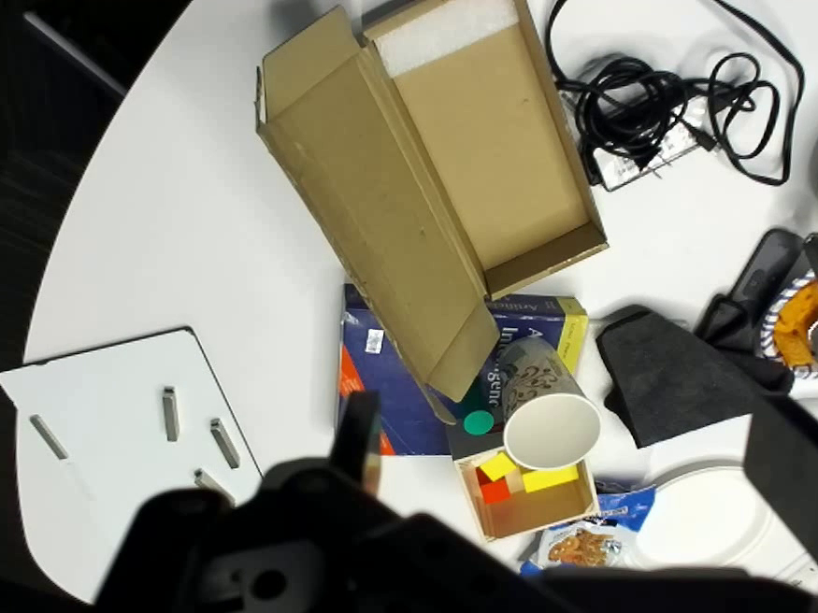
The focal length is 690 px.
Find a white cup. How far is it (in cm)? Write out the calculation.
Pixel: (552, 417)
Edges: (546, 342), (554, 470)
Apparent size = √((554 - 546)² + (470 - 342)²) = 128 px
Physical size ≈ 12.0 cm
Depth = focal length × physical size / apparent size = 690 × 12.0 / 128 = 64.7 cm
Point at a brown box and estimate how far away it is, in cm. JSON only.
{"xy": [428, 160], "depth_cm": 60.7}
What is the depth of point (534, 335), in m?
0.673
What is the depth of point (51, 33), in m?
1.189
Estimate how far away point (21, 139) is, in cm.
134.8
